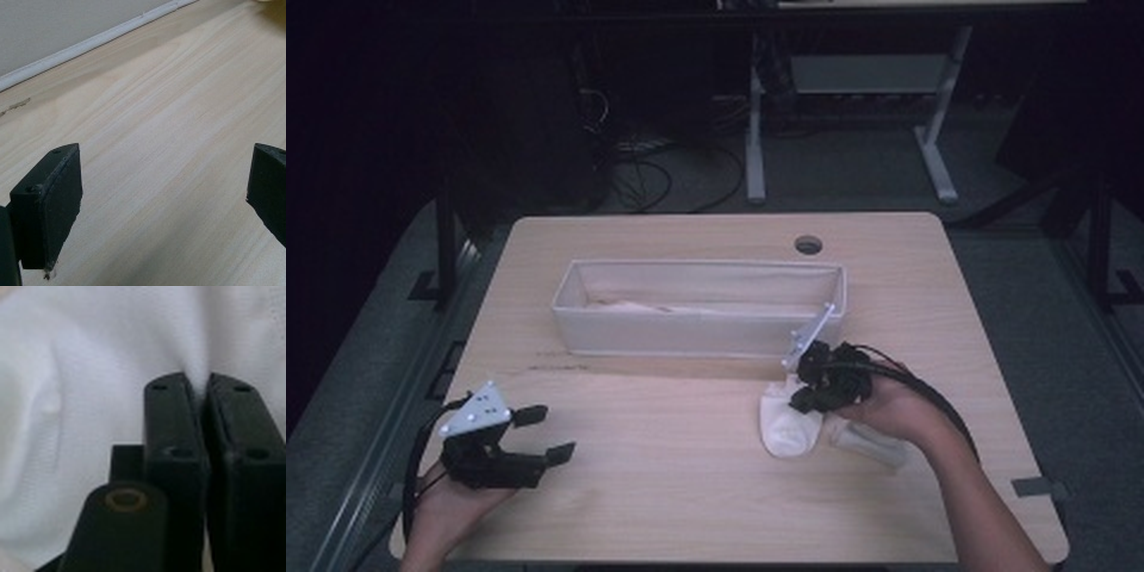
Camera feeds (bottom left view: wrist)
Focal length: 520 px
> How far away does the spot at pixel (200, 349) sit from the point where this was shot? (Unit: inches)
3.9 inches.
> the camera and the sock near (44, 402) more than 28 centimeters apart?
No.
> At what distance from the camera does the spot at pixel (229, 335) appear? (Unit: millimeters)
112 millimeters.
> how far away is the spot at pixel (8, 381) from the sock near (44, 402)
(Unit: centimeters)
1.0 centimeters.
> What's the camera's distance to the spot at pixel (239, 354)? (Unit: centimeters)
11.4 centimeters.
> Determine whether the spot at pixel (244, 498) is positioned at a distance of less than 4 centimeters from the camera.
No.
